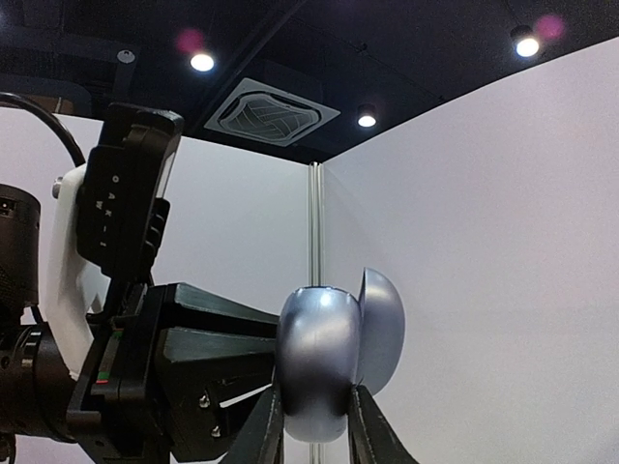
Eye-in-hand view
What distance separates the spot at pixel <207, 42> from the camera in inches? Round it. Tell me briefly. In this image, the depth of the spot at pixel <207, 42> is roughly 80 inches.
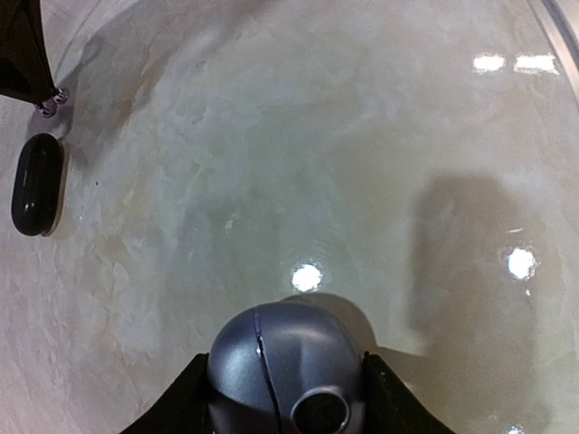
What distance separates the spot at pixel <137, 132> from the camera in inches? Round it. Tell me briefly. In this image, the depth of the spot at pixel <137, 132> is roughly 6 inches.
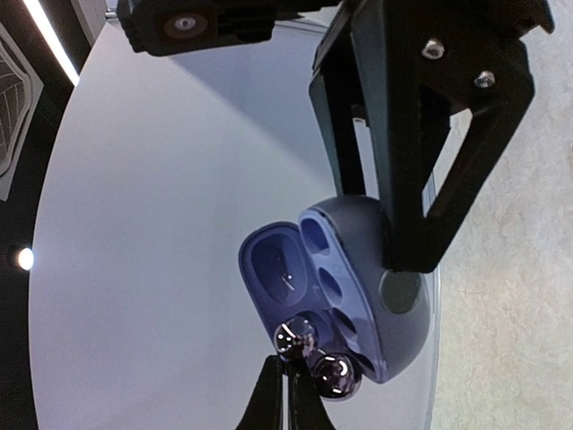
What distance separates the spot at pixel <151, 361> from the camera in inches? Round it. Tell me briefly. In this image, the depth of the spot at pixel <151, 361> is roughly 21 inches.
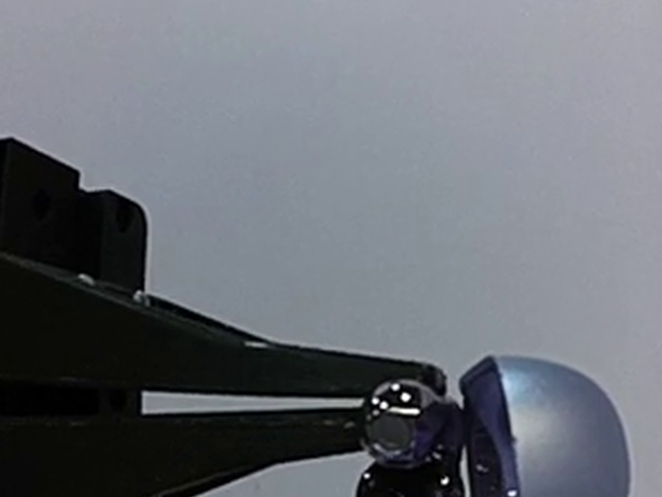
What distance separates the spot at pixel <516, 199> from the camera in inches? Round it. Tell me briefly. In this image, the depth of the spot at pixel <516, 199> is roughly 26 inches.
